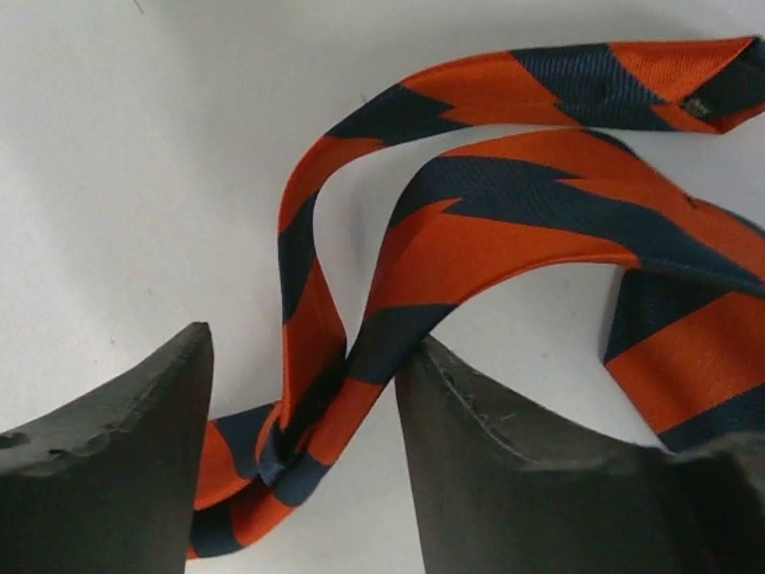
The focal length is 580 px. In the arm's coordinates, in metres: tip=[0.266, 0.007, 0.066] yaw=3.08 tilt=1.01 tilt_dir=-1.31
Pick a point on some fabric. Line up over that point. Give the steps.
Fabric: pixel (738, 337)
Where the gripper would land: (329, 333)
Error right in the image: about 0.102 m
Error up in the image: about -0.002 m
Image right, in the arm's axes = (cos(yaw), sin(yaw)) = (cos(3.08), sin(3.08)) = (-0.998, 0.062)
Image up, in the arm's axes = (-sin(yaw), cos(yaw)) = (-0.062, -0.998)
Move = error right * image right + error up * image up = 0.102 * (-0.998, 0.062) + (-0.002) * (-0.062, -0.998) = (-0.102, 0.008) m
Target = tip + move = (0.266, 0.007) + (-0.102, 0.008) = (0.164, 0.015) m
Distance to move = sqrt((-0.102)^2 + 0.008^2) = 0.102 m
Already lined up (within 0.02 m)? 0.102 >= 0.02, so no
